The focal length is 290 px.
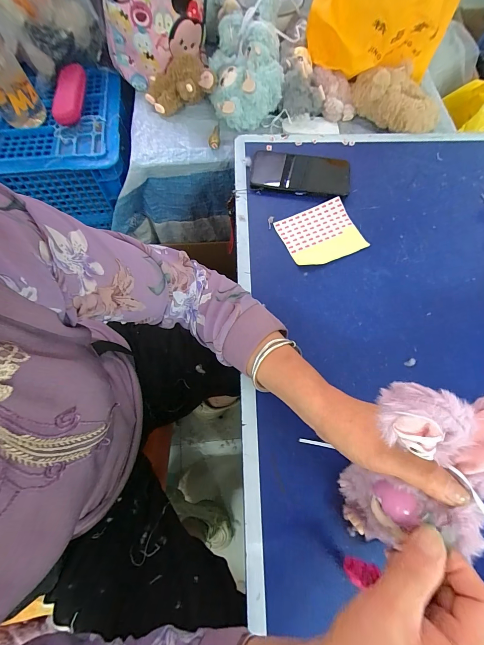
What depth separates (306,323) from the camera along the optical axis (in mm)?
405

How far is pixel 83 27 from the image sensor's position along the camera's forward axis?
1.775ft

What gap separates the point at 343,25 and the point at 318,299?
49.5 centimetres

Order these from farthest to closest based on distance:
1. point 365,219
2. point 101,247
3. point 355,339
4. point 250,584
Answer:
point 365,219 > point 355,339 > point 250,584 > point 101,247

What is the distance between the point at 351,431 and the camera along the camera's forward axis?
246mm

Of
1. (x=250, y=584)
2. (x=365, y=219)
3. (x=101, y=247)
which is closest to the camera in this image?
(x=101, y=247)

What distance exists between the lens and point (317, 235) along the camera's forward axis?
459 mm

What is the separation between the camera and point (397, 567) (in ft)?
0.644

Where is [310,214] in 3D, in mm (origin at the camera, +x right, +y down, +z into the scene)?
(112, -176, 469)

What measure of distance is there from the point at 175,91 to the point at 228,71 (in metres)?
0.105

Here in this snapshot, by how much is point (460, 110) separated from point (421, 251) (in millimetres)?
779

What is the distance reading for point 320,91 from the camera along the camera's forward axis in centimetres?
54.7

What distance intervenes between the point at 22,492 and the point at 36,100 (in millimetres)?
650

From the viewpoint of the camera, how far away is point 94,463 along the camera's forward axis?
1.064ft

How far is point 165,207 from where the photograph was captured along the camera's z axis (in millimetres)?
629

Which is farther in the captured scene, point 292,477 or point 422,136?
point 422,136

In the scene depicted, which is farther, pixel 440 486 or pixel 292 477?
pixel 292 477

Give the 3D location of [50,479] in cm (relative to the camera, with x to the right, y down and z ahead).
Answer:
(-17.1, 14.1, 25.8)

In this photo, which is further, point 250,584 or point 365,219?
point 365,219

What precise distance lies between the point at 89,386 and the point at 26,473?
83mm

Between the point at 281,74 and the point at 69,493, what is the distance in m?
0.700

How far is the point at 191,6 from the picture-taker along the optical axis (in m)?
0.484

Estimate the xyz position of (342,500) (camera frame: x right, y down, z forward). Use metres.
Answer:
(0.115, 0.205, 0.330)
